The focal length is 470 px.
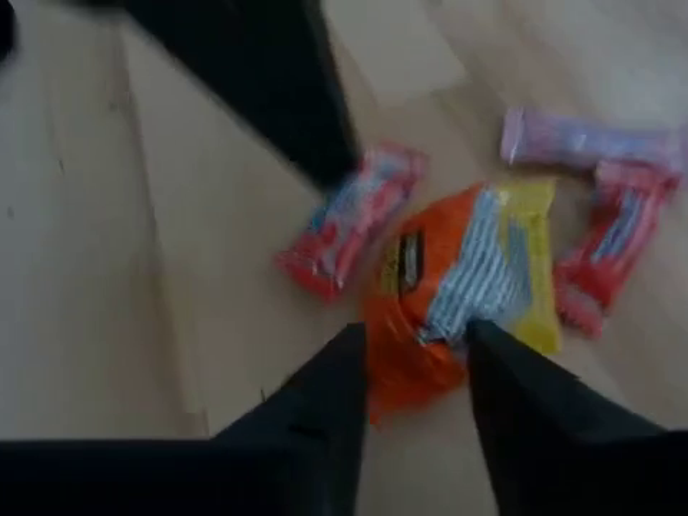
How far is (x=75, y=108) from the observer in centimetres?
20.0

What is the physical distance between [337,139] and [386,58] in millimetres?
133

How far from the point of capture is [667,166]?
0.486 ft

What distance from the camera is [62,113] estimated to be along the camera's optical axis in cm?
19.8

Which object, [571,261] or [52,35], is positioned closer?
[571,261]

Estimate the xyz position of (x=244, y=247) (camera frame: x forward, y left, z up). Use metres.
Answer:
(0.155, 0.033, 0.004)

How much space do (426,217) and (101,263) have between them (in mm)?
109

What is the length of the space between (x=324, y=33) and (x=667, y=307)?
12.2 cm

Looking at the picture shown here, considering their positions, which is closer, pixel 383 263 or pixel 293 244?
pixel 383 263

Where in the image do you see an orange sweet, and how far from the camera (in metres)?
(437, 293), 0.109 metres

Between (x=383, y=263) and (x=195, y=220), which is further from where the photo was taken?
(x=195, y=220)

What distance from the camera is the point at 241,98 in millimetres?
81

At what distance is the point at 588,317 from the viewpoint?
0.416 feet

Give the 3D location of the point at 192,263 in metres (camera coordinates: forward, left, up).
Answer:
(0.154, 0.049, -0.002)

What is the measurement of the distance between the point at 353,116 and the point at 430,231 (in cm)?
8.0

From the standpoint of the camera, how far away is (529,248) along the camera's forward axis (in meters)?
0.13

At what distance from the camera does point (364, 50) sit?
202 mm

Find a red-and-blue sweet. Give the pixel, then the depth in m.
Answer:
[347,217], 0.147 m

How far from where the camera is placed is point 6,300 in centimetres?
15.4
